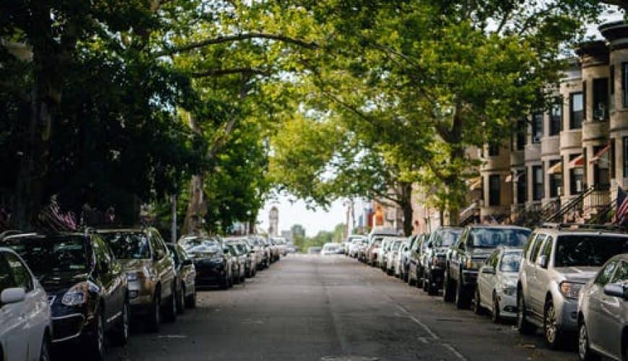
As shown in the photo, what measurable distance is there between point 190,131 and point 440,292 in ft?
29.1

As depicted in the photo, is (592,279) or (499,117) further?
(499,117)

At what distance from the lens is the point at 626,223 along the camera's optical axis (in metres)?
36.1

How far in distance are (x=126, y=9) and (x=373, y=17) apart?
6.52m

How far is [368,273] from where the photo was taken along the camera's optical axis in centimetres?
5075

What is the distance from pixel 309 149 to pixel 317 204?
4.00 metres

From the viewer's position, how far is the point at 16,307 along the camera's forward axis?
10.7m

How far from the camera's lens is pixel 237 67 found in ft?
120

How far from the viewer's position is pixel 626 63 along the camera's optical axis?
44.1m

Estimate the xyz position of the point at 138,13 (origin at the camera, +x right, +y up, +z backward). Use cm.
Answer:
(-340, 324, -2259)

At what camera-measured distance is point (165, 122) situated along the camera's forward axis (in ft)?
92.7

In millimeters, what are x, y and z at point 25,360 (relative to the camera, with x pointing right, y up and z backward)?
(-2666, -1665, -10758)

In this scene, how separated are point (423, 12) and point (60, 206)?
9.96 metres

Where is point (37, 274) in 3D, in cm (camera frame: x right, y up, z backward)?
(-353, -121, -1489)

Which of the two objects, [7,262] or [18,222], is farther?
[18,222]

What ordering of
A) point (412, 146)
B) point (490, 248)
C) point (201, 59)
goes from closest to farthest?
1. point (490, 248)
2. point (201, 59)
3. point (412, 146)

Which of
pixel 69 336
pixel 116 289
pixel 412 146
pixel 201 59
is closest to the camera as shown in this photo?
pixel 69 336

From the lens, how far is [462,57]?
3712cm

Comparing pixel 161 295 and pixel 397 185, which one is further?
pixel 397 185

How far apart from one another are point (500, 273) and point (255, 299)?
885 cm

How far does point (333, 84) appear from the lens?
37.8m

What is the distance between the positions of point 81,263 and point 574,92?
3968cm

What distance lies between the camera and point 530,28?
44.7 metres
